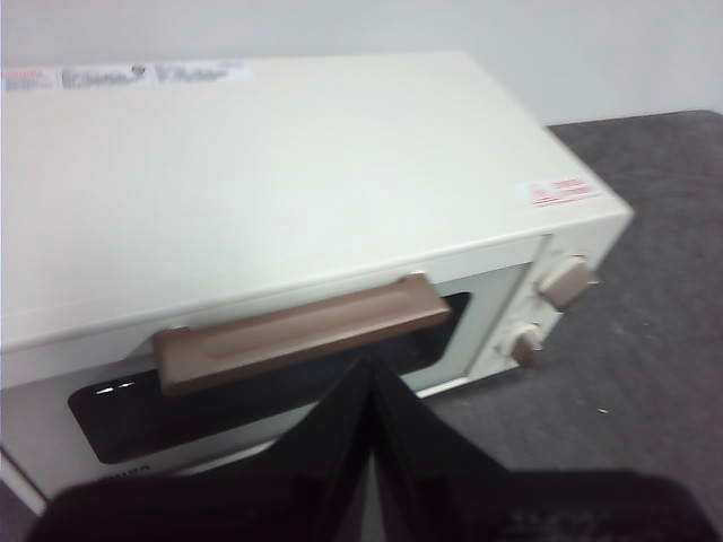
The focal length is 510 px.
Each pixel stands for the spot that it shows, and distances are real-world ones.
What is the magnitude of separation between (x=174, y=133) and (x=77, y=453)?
0.179 metres

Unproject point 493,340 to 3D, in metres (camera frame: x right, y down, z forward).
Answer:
(0.090, 0.051, 0.378)

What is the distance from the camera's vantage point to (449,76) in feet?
1.277

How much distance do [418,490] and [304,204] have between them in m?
0.210

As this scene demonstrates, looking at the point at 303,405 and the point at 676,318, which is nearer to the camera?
the point at 303,405

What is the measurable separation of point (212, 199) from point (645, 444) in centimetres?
40.8

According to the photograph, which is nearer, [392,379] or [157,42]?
[392,379]

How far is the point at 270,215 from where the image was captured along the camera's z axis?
25.6 cm

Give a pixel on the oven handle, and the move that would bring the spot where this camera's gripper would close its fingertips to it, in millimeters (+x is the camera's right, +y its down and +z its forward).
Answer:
(299, 333), offset (-32, -2, 104)

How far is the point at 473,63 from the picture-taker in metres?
0.411

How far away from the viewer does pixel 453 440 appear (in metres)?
0.088

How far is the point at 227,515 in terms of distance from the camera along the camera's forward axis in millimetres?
52

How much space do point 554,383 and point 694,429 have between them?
0.128m

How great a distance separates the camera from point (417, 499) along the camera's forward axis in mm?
71

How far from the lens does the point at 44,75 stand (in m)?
0.309

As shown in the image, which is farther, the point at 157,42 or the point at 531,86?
the point at 531,86

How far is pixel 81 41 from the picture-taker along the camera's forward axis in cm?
46.3

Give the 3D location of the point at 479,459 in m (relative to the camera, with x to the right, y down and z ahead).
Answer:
(0.017, 0.030, 0.082)
